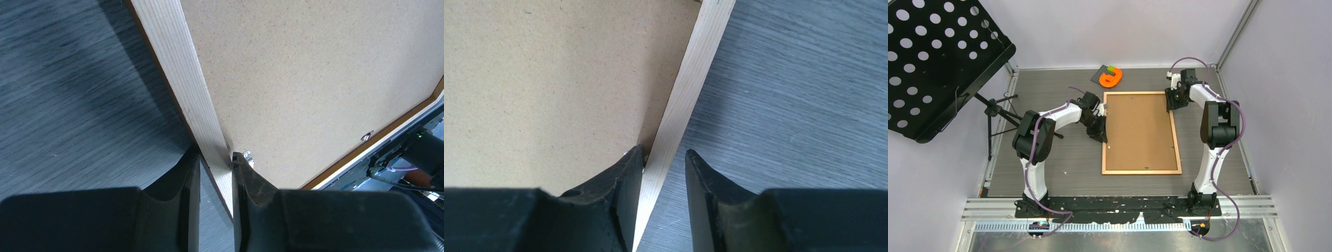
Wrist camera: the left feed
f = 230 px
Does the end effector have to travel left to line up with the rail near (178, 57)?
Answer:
yes
